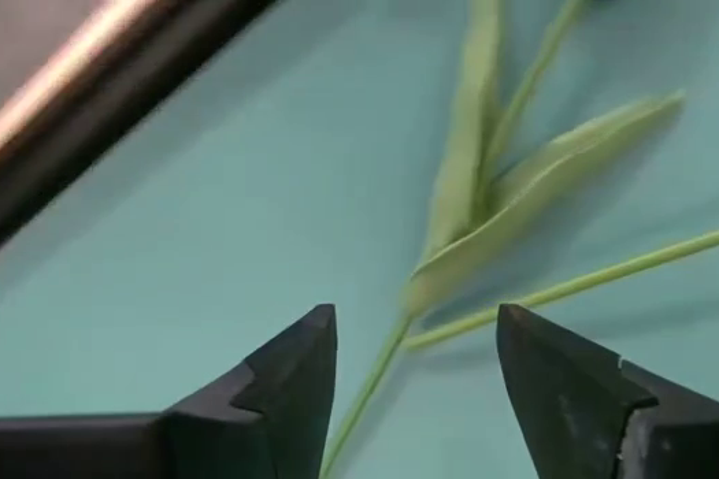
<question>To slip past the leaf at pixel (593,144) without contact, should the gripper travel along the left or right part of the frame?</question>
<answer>left</answer>
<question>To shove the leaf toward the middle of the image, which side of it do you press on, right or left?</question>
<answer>right</answer>
